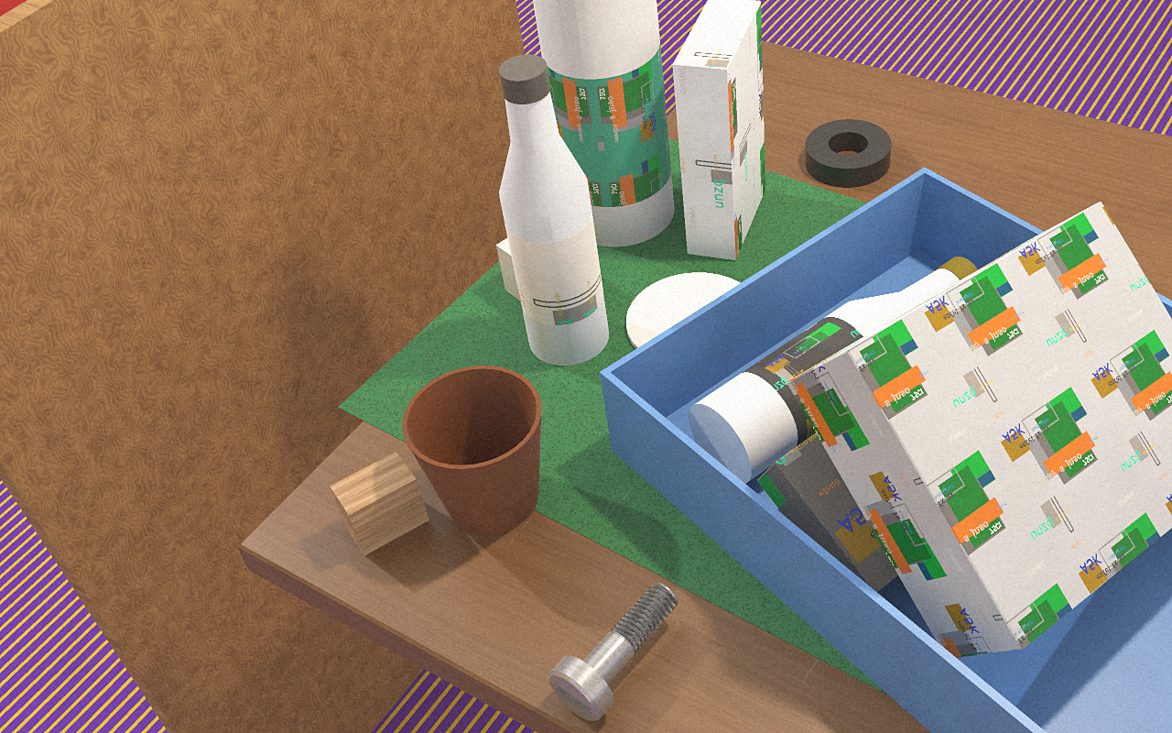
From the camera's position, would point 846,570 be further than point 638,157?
No

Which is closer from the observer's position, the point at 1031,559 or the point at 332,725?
the point at 1031,559

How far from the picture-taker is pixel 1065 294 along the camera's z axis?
734 mm

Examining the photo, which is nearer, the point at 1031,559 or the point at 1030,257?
the point at 1031,559

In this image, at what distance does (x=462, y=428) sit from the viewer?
86.3cm

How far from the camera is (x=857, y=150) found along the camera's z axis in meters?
1.089

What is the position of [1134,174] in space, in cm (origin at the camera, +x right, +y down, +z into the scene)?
(43.2, -15.1, 102.8)

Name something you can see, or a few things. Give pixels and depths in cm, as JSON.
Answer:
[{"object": "block", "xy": [380, 503], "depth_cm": 82.6}, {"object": "cup", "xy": [476, 433], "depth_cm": 86.9}]

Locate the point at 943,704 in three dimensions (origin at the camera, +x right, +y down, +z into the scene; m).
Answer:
(0.187, 0.177, 0.683)

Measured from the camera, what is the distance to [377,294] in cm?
136.8

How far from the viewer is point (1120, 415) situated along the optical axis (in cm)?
72.4

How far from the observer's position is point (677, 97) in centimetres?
92.0

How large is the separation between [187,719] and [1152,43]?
7.088 ft

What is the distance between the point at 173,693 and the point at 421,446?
62.9cm

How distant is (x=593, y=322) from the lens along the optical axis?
3.056 feet

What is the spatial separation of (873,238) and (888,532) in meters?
0.304

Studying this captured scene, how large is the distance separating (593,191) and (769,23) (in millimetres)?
1875

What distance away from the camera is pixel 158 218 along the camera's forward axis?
109.0 centimetres
